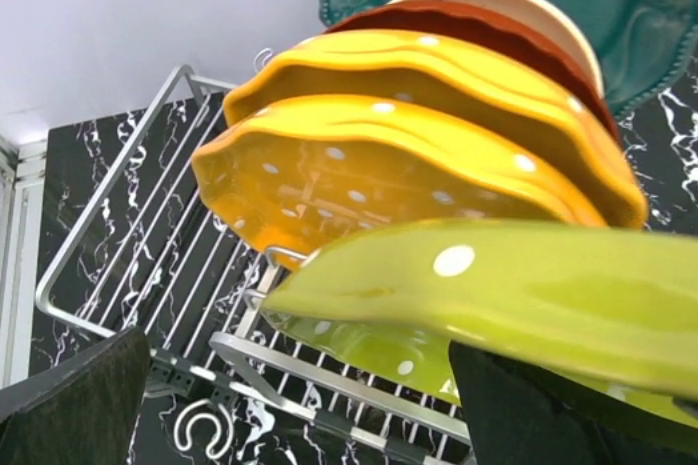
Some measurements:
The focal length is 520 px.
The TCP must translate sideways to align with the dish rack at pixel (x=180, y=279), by 139 millimetres left.
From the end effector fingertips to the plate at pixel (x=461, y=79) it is 95 millimetres.
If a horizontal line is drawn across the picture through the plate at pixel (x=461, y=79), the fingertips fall below it.
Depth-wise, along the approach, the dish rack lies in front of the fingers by 273 millimetres.
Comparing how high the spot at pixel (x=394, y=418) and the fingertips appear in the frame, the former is lower.
